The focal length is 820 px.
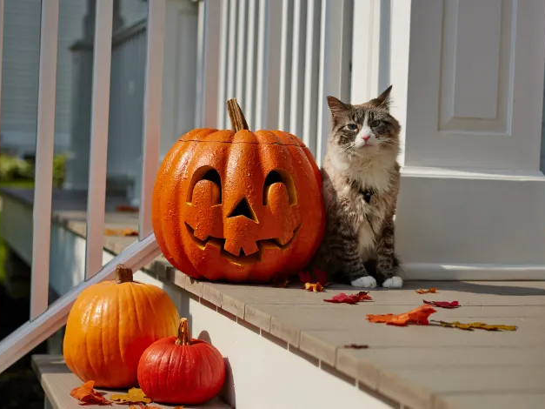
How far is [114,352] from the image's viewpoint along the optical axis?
2.02 meters

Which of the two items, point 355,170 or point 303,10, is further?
point 303,10

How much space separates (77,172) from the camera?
23.0 ft

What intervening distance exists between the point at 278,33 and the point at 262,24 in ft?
2.66

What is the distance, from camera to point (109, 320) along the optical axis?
6.69 feet

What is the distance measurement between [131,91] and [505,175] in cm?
344

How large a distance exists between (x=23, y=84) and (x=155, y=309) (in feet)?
26.3

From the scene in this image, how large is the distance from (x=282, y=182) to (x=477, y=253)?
0.69m

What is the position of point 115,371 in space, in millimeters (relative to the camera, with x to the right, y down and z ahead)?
(-384, 408, 2045)

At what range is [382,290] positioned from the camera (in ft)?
7.10

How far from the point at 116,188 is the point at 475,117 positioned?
420 cm

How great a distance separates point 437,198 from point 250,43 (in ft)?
4.53

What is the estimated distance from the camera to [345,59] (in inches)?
107

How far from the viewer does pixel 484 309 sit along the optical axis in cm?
186

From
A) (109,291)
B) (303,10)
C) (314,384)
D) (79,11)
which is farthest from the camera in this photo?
(79,11)

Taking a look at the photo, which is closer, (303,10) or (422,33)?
(422,33)

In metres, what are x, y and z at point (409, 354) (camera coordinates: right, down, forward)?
(0.23, 0.25, 1.34)

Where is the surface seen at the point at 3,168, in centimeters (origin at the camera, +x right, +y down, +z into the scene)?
(-318, -43, 1000)

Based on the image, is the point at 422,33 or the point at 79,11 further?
the point at 79,11

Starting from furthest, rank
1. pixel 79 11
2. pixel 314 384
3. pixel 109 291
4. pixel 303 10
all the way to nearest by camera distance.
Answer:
pixel 79 11
pixel 303 10
pixel 109 291
pixel 314 384

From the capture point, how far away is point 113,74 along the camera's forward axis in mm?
5949

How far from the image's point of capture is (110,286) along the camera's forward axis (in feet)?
6.91

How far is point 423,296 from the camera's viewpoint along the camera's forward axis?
6.75 ft
